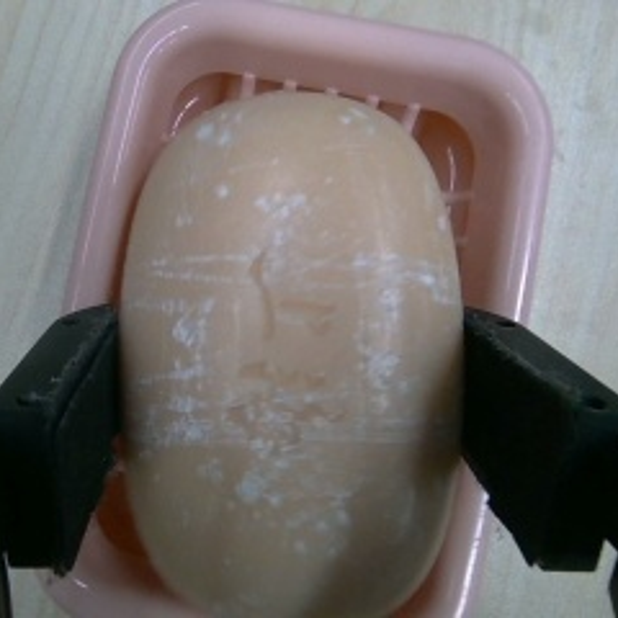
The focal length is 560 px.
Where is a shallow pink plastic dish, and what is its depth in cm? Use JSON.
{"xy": [217, 50], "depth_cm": 11.3}
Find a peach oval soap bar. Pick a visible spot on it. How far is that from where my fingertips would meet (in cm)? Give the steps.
Where the fingertips would meet: pixel (279, 346), depth ≈ 11.4 cm
Peach oval soap bar: pixel (289, 307), depth ≈ 7.5 cm
Forward = object depth - fingertip depth = 7.5 - 11.4 = -3.9 cm
Right of the fingertips ≈ -0.2 cm
Down from the fingertips ≈ -0.8 cm
Total distance = √(forward² + right² + down²) = √((-3.9)² + (-0.2)² + (-0.8)²) = 4.0 cm
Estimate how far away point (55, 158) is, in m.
0.14
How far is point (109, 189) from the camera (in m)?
0.11
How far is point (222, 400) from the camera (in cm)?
7.6
